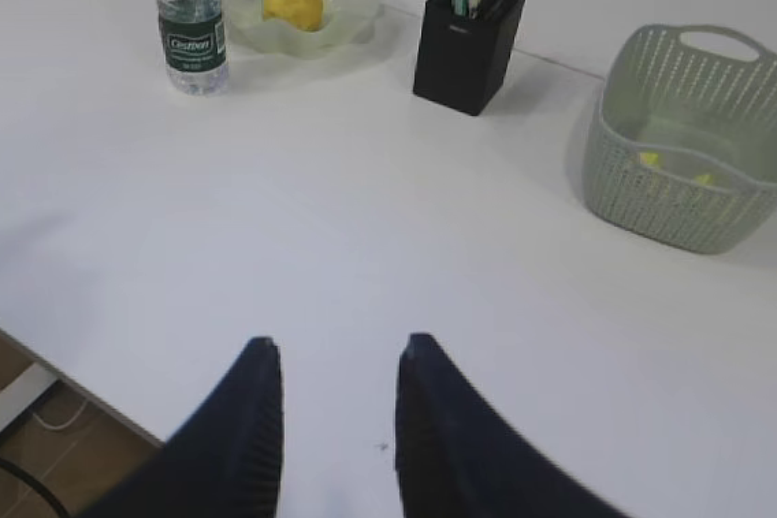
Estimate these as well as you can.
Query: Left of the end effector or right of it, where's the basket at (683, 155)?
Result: right
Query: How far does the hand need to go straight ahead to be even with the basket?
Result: roughly 34.8 cm
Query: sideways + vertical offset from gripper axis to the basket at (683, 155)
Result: 25.2 cm right, 8.7 cm down
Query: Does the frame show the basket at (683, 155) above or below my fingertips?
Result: above
